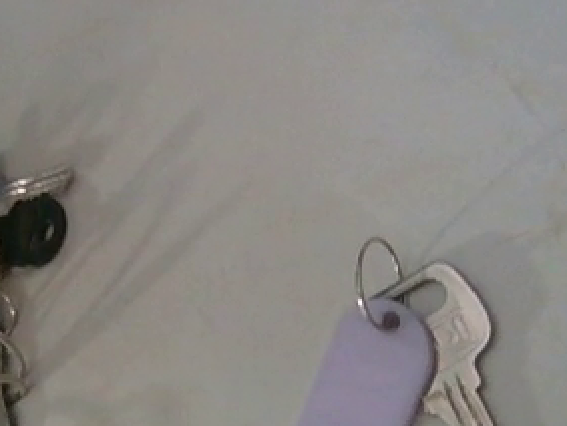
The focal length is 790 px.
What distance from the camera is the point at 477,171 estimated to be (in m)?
0.162

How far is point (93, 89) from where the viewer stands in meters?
0.231

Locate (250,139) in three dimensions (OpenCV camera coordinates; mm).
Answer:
(-9, -18, 194)

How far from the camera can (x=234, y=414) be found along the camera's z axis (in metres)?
0.177

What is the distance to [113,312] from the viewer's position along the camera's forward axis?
205mm

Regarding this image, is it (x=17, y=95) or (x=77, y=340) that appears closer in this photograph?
(x=77, y=340)

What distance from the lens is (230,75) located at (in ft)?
0.665

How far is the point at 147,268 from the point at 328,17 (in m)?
0.076

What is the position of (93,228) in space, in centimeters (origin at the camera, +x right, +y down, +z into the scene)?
(-5.3, 0.4, 21.7)

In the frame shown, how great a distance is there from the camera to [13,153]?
246 millimetres

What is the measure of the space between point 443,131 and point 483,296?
0.035 meters

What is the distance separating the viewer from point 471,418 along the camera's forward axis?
15.0 centimetres

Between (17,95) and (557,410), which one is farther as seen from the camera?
(17,95)

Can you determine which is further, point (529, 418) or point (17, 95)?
point (17, 95)

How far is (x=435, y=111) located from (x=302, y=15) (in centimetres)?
4.5

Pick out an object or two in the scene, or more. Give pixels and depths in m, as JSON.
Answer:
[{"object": "silver key", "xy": [465, 372], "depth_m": 0.152}]

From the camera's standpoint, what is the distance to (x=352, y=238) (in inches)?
6.80

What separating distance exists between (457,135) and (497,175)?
0.012 metres
